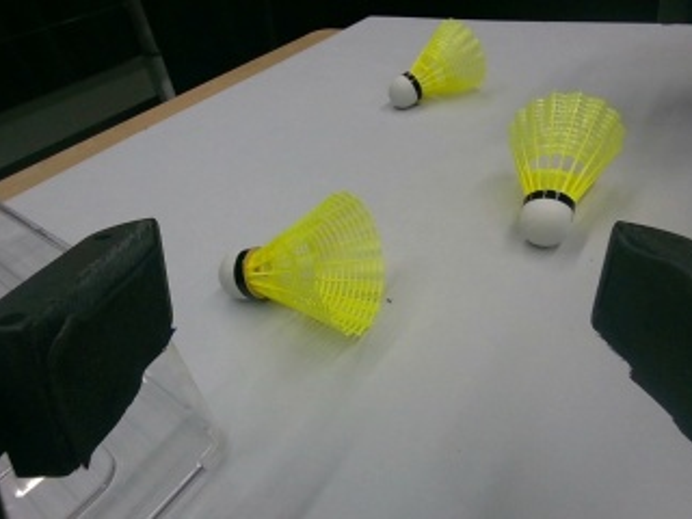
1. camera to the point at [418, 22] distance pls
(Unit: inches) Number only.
25.7
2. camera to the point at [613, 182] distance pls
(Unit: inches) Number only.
11.7
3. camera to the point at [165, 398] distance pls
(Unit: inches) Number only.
8.1
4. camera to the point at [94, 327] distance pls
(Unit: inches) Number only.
2.7
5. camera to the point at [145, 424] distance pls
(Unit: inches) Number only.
7.9
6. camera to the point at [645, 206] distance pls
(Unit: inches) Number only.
10.8
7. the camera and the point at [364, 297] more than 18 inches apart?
No
